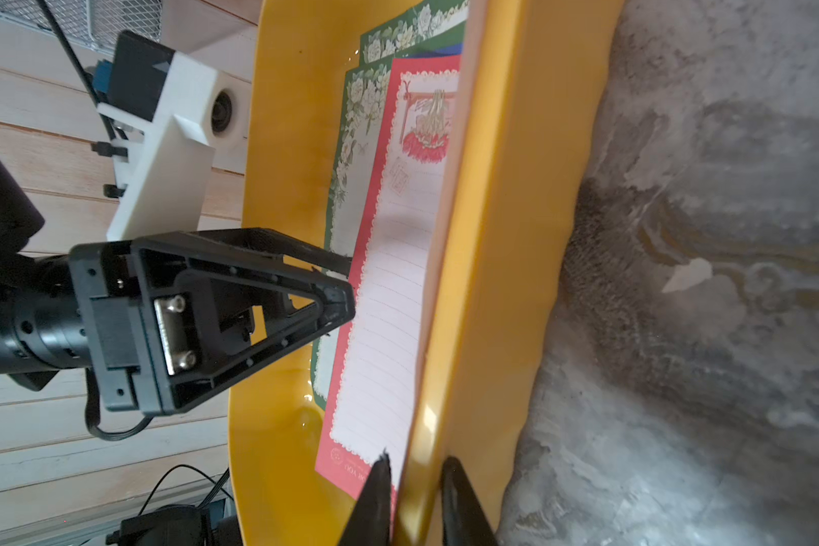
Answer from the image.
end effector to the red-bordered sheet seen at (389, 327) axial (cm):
9.9
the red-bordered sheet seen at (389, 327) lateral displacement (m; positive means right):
-0.018
